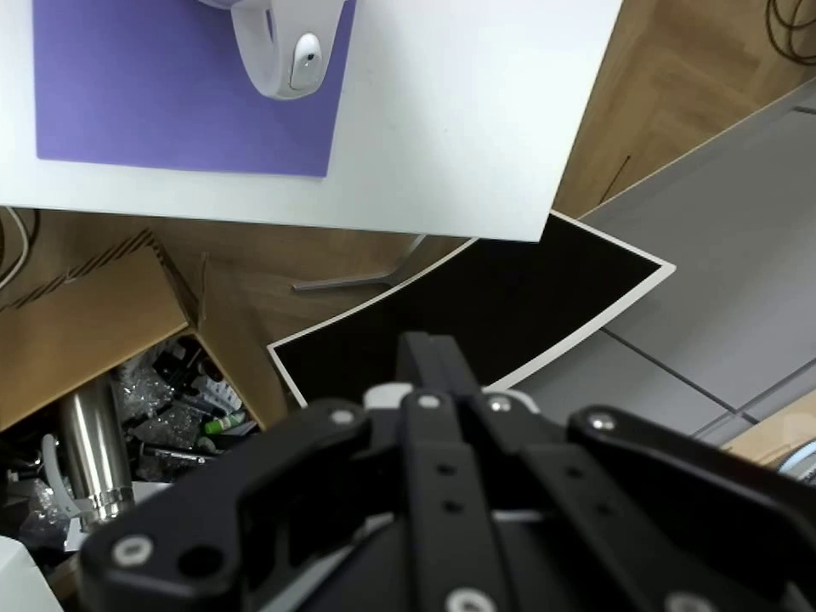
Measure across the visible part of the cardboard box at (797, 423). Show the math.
Real size ~ 6.1 cm
Edges: (787, 406), (808, 441)
Size in pixels = sqrt((808 - 787)**2 + (441 - 406)**2) = 41 px
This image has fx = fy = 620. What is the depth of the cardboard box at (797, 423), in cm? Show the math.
Depth = focal length * real size / size in pixels = 620 * 6.1 / 41 = 92.2 cm
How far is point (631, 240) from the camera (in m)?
1.532
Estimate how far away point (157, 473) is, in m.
1.056
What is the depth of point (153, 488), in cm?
103.4
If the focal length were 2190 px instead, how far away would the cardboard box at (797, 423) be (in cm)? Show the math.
Depth = focal length * real size / size in pixels = 2190 * 6.1 / 41 = 325.8 cm
